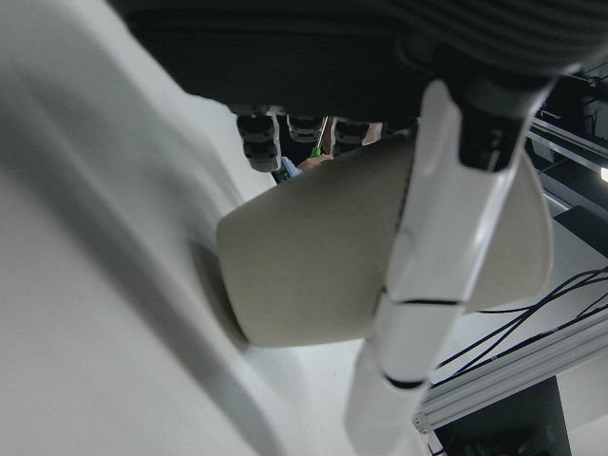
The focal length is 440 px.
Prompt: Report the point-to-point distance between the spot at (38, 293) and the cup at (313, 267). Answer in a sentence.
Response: A straight line from the spot at (38, 293) to the cup at (313, 267) would be 7.4 cm long.

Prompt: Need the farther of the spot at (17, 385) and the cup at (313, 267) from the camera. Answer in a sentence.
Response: Of the spot at (17, 385) and the cup at (313, 267), the one sitting further away is the cup at (313, 267).

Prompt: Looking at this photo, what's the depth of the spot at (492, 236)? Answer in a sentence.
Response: The spot at (492, 236) has a depth from the camera of 12.1 cm.

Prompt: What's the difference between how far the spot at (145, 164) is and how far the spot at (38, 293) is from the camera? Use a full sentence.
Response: The distance from the camera to the spot at (145, 164) minus the distance to the spot at (38, 293) comes out to 7.9 cm.

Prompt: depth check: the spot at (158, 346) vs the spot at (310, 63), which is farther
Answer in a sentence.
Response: In terms of distance to the camera, between the spot at (158, 346) and the spot at (310, 63) the larger belongs to the spot at (158, 346).

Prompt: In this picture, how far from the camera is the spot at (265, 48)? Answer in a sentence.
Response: From the viewpoint of this photo, the spot at (265, 48) is 7.8 cm away.

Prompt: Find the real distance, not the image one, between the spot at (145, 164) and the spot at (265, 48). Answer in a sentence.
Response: As the crow flies, the spot at (145, 164) to the spot at (265, 48) is 9.4 cm.

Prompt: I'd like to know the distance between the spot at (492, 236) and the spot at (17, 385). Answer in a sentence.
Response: Between the spot at (492, 236) and the spot at (17, 385), the distance is 11.2 cm.

